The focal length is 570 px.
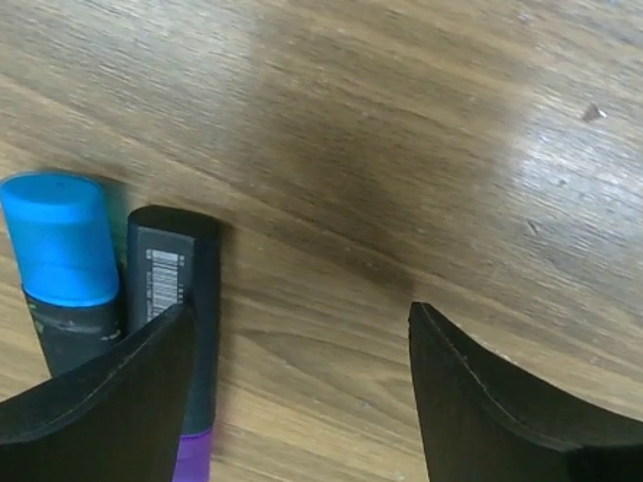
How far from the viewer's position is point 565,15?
112mm

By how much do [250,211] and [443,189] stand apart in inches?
1.94

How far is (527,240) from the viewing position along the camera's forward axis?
0.14m

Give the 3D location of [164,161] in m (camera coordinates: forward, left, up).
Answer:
(0.144, 0.040, 0.020)

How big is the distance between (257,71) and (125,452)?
0.08 metres

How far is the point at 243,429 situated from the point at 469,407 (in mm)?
129

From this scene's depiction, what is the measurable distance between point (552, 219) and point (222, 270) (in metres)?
0.09

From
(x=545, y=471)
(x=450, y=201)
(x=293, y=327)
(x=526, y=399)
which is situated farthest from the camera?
(x=293, y=327)

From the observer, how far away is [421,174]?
13.6 centimetres

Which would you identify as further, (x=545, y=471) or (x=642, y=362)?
(x=642, y=362)

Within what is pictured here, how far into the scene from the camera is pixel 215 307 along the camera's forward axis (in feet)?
0.52

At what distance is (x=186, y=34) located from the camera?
12.5 cm

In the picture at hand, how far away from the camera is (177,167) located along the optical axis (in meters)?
0.14

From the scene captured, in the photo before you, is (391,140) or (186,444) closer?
(391,140)

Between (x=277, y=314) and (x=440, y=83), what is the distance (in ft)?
0.26

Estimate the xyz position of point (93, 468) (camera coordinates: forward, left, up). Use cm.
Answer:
(8.3, 3.4, -3.4)

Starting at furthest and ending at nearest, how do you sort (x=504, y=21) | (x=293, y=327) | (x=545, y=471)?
(x=293, y=327), (x=504, y=21), (x=545, y=471)

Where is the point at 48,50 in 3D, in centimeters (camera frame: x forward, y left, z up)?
(13.2, 6.3, 4.4)

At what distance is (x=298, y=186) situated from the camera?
0.466 ft

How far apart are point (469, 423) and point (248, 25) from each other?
9.1cm

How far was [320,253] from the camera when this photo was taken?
0.15 meters

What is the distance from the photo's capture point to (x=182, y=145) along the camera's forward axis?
140 mm

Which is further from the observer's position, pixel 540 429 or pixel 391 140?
pixel 391 140
